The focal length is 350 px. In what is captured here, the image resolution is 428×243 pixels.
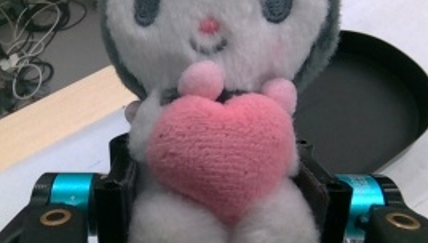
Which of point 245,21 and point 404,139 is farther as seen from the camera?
point 404,139

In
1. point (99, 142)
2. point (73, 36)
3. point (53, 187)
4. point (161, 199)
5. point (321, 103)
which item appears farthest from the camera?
point (73, 36)

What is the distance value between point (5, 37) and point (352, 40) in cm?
141.2

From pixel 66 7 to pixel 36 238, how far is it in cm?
165.9

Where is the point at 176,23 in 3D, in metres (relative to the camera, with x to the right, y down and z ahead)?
(-0.007, -0.018, 0.063)

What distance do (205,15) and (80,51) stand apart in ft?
4.632

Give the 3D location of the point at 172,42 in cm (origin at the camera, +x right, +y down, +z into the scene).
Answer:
(-0.8, -1.4, 6.3)

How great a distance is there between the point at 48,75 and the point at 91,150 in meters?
1.080

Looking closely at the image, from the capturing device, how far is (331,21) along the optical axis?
2.74 inches

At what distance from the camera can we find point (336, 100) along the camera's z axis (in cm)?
37.2

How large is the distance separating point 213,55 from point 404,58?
0.364m

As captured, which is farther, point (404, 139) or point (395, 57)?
point (395, 57)

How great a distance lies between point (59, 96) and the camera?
0.399 m

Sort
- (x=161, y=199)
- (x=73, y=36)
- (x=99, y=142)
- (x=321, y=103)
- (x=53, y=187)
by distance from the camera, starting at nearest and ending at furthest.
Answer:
(x=161, y=199) < (x=53, y=187) < (x=99, y=142) < (x=321, y=103) < (x=73, y=36)

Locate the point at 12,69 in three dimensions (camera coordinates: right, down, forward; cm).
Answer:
(-77.0, -20.0, 124.5)

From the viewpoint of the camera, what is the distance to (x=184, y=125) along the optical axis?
0.182 ft

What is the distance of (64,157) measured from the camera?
32.9cm

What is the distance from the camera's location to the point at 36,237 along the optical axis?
5.9 centimetres

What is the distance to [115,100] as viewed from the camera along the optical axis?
39.3 centimetres

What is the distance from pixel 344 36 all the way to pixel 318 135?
121mm

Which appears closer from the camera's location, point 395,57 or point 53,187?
point 53,187

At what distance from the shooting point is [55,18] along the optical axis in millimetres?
1437

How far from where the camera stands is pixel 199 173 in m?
0.053
